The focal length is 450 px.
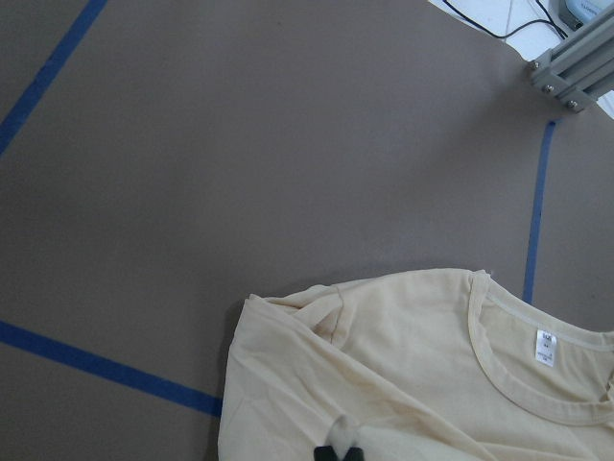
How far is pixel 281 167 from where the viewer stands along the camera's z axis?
330 millimetres

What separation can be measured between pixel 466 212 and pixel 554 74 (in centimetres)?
17.7

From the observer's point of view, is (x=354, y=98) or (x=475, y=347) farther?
(x=354, y=98)

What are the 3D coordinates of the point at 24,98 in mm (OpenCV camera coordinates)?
(-178, -85, 280)

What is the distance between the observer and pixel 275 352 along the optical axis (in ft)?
0.942

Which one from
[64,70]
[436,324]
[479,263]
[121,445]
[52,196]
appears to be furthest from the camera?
[479,263]

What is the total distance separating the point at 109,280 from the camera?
0.267m

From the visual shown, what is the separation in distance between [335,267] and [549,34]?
23.10 inches

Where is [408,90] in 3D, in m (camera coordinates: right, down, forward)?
(0.089, -0.126, 0.396)

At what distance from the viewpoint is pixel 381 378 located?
1.012 feet

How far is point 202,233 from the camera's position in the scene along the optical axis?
29.5cm

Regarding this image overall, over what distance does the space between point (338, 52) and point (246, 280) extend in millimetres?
214

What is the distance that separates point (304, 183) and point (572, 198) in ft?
0.909

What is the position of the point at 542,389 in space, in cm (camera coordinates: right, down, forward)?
(18.7, 12.5, 35.5)

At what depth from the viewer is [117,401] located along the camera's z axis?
0.820 feet

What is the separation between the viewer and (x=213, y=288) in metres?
0.288

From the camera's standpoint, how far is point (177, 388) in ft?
0.863

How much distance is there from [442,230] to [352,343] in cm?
12.6

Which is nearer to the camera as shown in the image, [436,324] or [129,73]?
[129,73]

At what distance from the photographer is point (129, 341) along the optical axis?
10.29 inches

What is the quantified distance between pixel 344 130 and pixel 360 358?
0.177m

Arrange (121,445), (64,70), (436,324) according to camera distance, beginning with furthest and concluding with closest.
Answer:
(436,324) > (64,70) > (121,445)

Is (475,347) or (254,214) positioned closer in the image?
(254,214)
